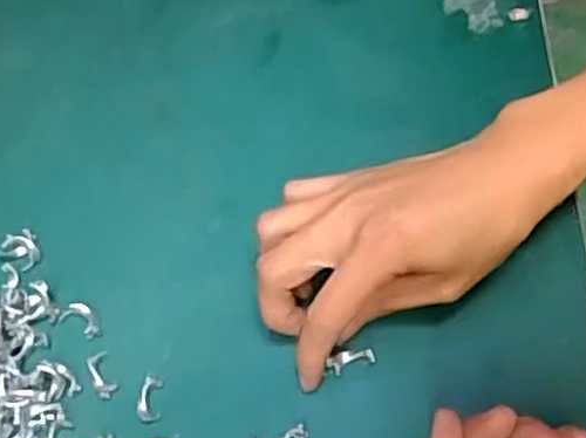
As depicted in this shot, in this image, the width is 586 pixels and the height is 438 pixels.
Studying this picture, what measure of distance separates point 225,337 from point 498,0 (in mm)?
237

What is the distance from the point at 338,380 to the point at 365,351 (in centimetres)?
1.7

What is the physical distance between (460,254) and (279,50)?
18.1 cm

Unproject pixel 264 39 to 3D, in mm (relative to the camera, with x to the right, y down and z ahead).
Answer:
(-15, -98, 432)

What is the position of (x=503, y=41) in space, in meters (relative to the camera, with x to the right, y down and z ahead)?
(0.114, -0.096, 0.415)

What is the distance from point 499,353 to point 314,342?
84 millimetres

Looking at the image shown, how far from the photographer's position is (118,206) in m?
0.396

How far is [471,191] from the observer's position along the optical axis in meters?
0.305

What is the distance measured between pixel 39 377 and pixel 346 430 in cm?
13.5

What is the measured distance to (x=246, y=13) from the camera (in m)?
0.440

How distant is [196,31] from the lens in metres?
0.441

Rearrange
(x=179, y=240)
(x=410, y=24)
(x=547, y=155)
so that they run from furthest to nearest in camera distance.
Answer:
(x=410, y=24), (x=179, y=240), (x=547, y=155)

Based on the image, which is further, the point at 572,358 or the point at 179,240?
the point at 179,240

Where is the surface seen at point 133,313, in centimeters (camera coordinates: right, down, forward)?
(-7.3, 4.4, 36.2)

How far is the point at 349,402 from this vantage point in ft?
1.077

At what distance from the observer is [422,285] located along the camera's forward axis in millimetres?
318

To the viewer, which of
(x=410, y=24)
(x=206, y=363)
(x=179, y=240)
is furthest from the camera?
(x=410, y=24)

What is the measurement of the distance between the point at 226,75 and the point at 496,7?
0.498 ft

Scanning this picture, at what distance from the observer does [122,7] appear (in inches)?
18.16

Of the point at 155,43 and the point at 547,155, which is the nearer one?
the point at 547,155

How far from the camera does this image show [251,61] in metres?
0.427

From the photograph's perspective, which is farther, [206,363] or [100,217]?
[100,217]

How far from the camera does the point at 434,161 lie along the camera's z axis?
1.083 feet
